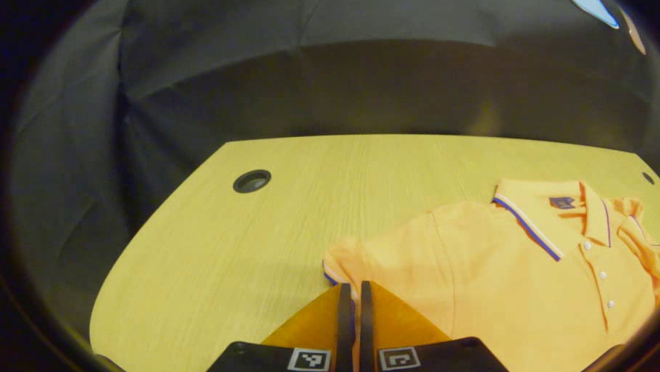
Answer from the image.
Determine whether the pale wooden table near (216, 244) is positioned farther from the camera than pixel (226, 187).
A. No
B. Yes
A
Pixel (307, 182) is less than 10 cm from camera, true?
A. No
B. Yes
A
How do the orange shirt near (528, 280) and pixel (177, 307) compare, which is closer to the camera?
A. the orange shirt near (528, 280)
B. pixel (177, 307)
A
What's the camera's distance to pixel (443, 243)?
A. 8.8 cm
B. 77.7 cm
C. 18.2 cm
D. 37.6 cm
C
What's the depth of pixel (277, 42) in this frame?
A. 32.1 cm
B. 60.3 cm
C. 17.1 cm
A
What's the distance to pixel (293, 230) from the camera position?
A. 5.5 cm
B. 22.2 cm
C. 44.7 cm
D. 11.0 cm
B
